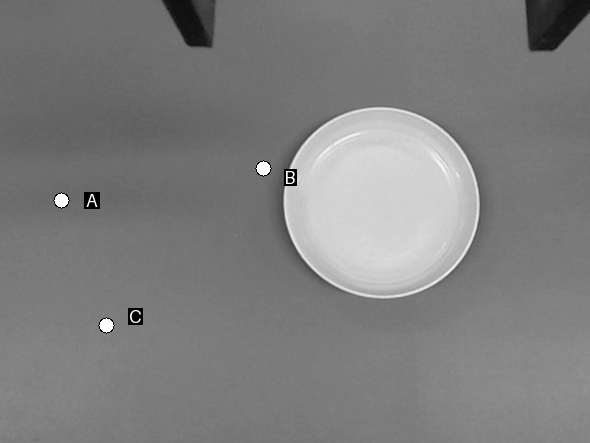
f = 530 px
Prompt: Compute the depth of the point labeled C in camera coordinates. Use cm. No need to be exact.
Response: Maybe 55 cm.

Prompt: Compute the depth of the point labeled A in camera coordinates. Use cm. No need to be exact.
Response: The camera is 57 cm from the point labeled A.

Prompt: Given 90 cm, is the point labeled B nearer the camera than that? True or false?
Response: true

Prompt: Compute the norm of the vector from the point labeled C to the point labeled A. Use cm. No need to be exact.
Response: The distance is about 14 cm.

